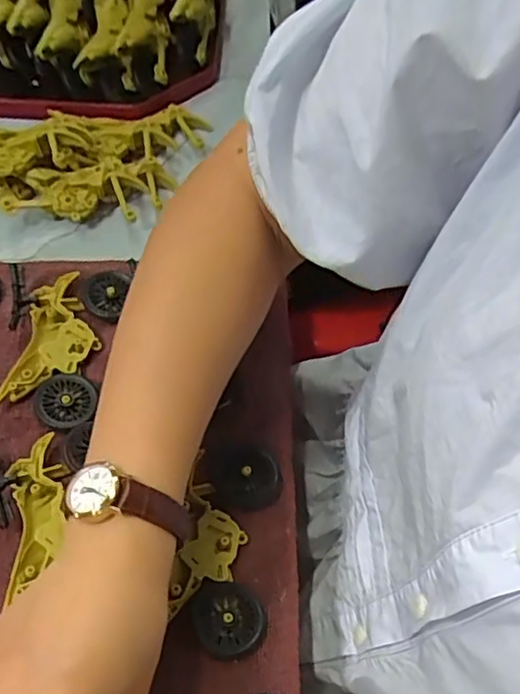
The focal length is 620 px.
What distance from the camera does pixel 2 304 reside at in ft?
1.355

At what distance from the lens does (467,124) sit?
260 mm

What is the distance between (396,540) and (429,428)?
7.9cm

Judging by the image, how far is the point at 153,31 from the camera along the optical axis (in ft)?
1.810

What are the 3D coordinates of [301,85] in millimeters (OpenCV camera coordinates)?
(16, -100, 298)

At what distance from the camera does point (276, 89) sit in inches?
11.52

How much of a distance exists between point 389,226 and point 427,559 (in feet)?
0.460

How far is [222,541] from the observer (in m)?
0.317

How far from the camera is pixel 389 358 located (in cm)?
30.4

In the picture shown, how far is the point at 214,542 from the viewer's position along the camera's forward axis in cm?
31.7

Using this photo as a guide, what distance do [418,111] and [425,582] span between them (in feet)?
0.598

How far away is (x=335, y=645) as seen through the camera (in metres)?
0.334

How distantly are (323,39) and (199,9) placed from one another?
0.962ft

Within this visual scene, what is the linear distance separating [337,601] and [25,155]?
364 millimetres

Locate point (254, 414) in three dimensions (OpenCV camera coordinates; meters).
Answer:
(-0.004, 0.047, 0.383)

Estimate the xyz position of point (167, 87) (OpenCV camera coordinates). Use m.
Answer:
(-0.074, -0.185, 0.549)

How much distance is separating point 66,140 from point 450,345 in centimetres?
34.1

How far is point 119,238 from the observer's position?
0.470 m
